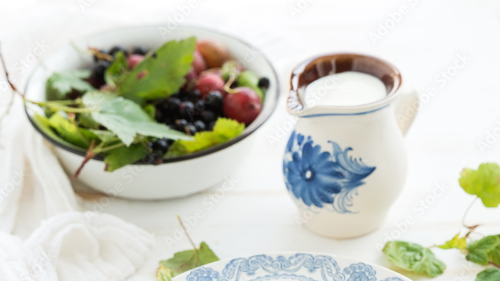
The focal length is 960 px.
Of the white ceramic pitcher and pixel 476,138, the camera is farther from pixel 476,138.
Straight-line distance, the white ceramic pitcher at 347,148 to the white enamel bowl at 175,168: 13.0 cm.
From where the picture was taken, the white enamel bowl is about 68.7 cm away.
In camera coordinates, pixel 369,81 has a depth of 64.1 cm.
